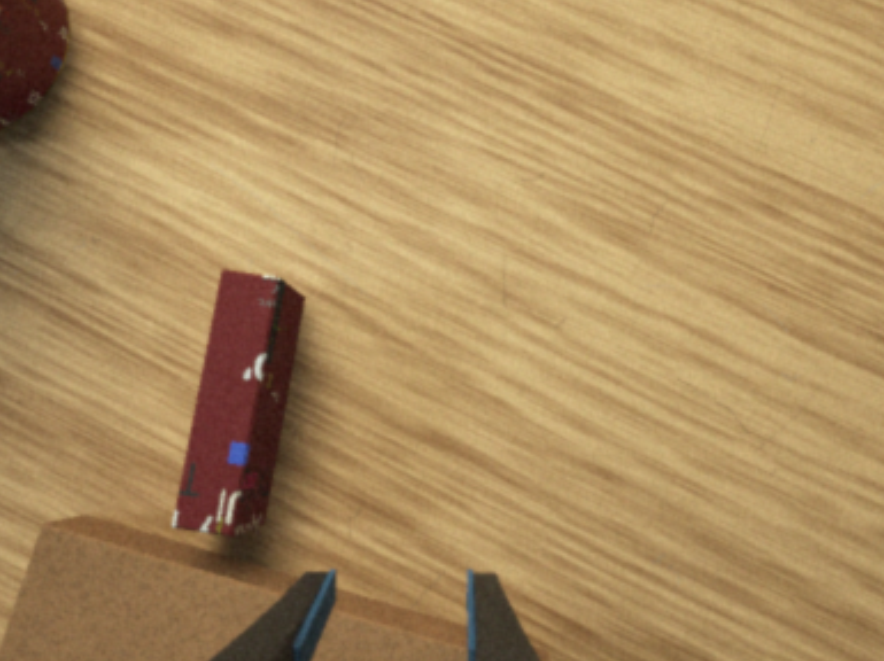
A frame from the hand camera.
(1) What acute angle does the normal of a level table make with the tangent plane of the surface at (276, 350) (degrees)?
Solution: 1°.
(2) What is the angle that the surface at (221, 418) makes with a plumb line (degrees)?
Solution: 90°.
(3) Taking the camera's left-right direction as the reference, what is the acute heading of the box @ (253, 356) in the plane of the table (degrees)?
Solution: 81°.
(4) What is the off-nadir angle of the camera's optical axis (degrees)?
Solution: 9°.
